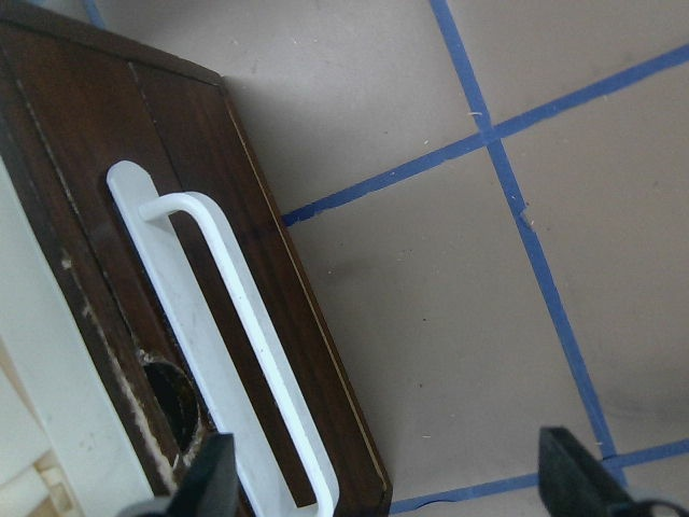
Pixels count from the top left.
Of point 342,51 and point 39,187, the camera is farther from point 342,51.
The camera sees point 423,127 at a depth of 34 centimeters.
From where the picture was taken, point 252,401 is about 25 centimeters away.
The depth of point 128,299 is 20 centimeters.
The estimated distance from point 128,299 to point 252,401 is 9 centimeters.
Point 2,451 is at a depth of 14 centimeters.
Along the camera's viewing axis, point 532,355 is 35 centimeters out.
